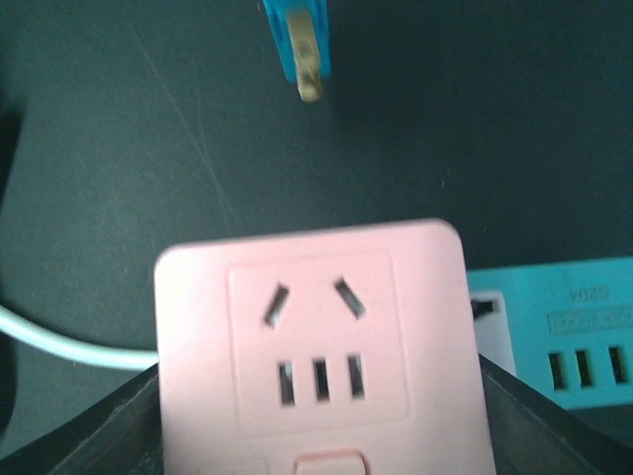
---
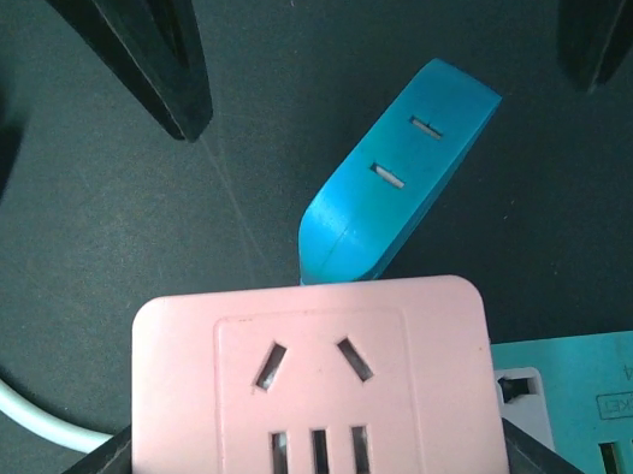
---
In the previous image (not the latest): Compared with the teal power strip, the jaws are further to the left in the image.
